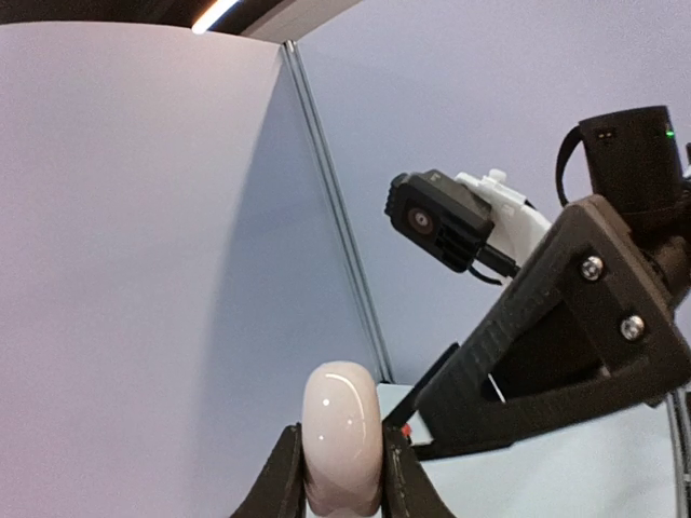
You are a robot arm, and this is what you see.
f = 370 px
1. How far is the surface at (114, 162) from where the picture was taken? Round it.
Roughly 49 cm
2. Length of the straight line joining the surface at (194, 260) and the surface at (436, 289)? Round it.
Roughly 53 cm
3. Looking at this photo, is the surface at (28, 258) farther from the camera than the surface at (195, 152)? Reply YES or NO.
NO
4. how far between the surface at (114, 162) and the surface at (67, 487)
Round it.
Roughly 50 cm
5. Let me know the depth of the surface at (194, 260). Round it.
Roughly 60 cm
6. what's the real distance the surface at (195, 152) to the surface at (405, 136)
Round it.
Roughly 44 cm
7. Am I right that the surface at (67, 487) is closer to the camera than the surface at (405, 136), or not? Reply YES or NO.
YES
